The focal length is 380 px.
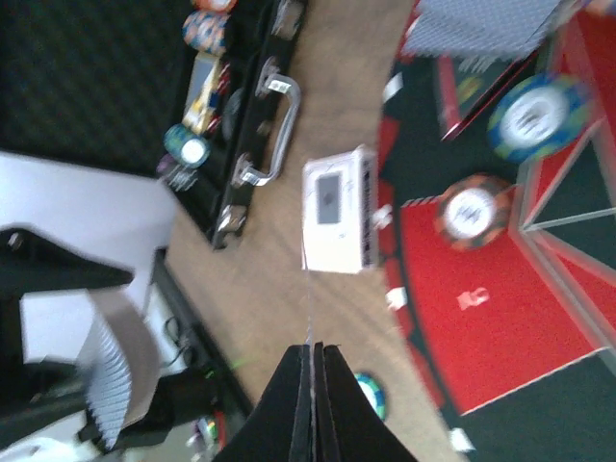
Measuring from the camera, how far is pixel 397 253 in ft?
0.88

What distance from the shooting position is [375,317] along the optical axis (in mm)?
285

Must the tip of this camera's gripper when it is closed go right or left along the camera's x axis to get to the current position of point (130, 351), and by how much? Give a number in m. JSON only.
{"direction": "left", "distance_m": 0.078}

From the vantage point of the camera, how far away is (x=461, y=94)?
226 millimetres

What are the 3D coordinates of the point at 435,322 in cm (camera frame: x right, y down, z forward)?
(8.4, 6.0, 24.3)

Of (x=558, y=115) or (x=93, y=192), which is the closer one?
(x=558, y=115)

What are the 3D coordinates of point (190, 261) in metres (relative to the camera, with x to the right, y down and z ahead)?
(-0.174, 0.046, 0.563)

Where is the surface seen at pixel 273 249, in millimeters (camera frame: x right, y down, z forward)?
(-34, 20, 392)

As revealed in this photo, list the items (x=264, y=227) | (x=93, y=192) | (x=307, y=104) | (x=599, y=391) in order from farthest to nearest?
1. (x=93, y=192)
2. (x=264, y=227)
3. (x=307, y=104)
4. (x=599, y=391)

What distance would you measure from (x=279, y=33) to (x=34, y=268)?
0.29 m

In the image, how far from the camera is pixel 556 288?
0.623ft

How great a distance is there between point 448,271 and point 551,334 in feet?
0.21

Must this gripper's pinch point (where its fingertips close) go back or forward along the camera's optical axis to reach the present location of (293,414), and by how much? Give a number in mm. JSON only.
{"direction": "back", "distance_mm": 34}

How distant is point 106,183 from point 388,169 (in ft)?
1.63

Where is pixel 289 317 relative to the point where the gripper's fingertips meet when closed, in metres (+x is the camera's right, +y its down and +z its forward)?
(-0.018, 0.051, 0.276)

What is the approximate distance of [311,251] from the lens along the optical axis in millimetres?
316

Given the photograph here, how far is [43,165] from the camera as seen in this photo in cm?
53.3

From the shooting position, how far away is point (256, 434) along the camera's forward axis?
0.05m

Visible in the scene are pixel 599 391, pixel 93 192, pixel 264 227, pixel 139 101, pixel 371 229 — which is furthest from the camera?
pixel 93 192

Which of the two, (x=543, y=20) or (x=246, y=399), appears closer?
(x=543, y=20)

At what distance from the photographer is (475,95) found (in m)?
0.22

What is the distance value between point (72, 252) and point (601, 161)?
27.5 cm

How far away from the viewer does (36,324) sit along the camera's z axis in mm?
628

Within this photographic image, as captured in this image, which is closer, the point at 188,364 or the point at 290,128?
the point at 290,128

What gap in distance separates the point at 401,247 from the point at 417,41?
0.14m

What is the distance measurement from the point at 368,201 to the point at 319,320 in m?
0.12

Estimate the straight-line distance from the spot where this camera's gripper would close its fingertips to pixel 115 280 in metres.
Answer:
0.14
